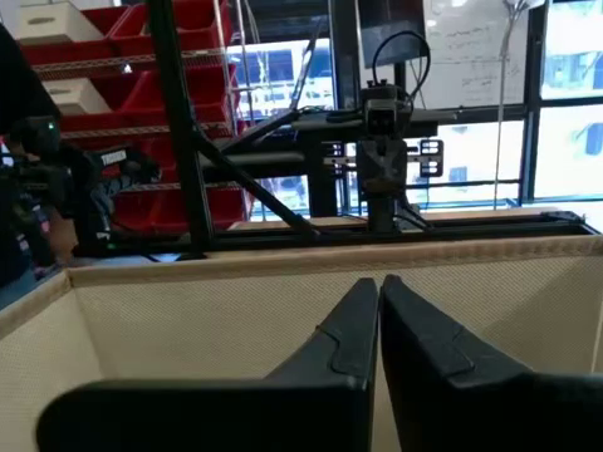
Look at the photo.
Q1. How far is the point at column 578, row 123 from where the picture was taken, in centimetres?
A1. 313.2 centimetres

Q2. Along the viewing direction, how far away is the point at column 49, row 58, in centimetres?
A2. 279.2 centimetres

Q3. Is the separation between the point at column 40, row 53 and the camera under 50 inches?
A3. no

